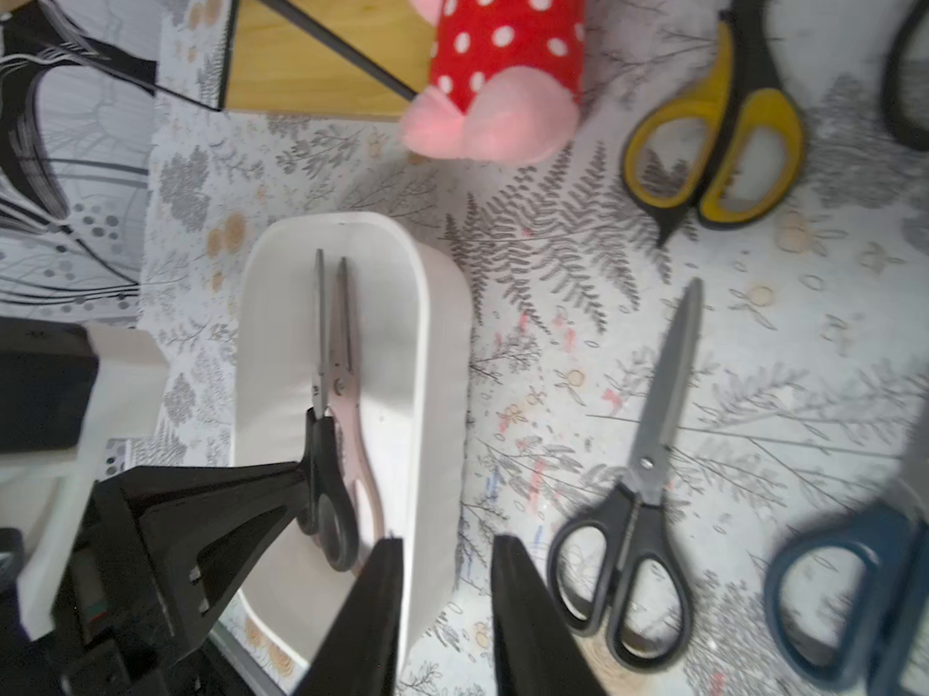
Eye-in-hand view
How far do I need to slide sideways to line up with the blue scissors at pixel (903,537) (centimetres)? right by 16.3 cm
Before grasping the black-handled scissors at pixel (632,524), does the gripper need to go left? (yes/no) no
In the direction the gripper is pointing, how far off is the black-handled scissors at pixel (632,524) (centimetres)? 8.0 cm
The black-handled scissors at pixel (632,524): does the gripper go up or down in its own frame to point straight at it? down
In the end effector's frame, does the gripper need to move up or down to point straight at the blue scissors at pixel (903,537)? down
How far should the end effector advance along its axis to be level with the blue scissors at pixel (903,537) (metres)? 0.042 m
